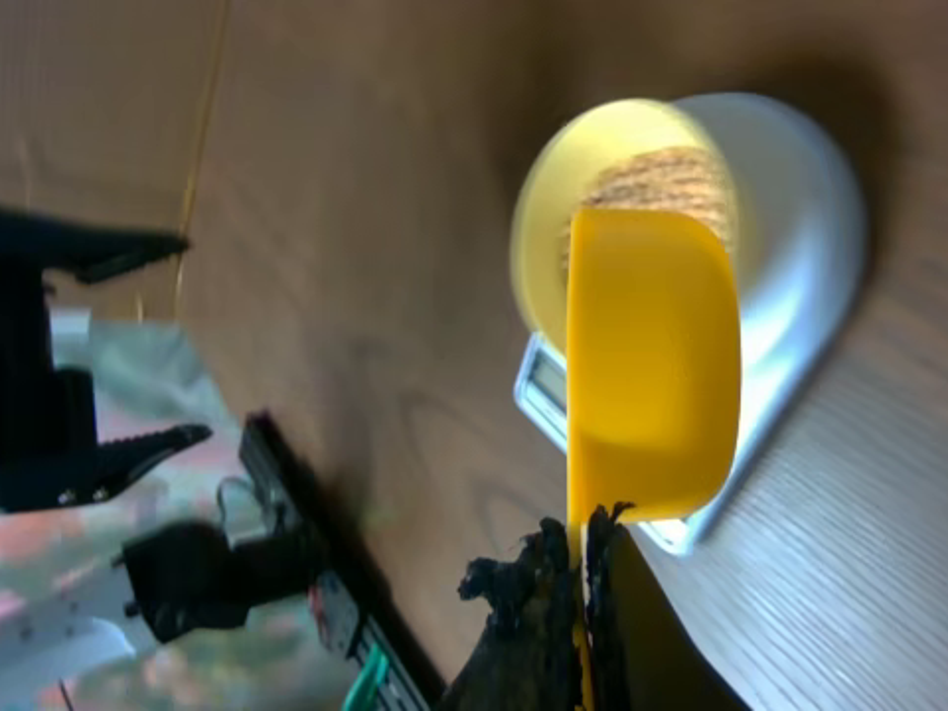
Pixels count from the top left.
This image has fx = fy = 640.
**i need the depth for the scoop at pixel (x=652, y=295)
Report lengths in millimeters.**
About 109 mm

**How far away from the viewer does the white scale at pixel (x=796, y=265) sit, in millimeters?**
About 266 mm

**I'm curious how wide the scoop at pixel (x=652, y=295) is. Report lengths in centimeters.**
About 2.9 cm

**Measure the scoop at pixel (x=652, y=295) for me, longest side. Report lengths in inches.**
About 2.2 in

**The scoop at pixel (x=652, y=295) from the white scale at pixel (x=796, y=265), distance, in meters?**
About 0.180 m

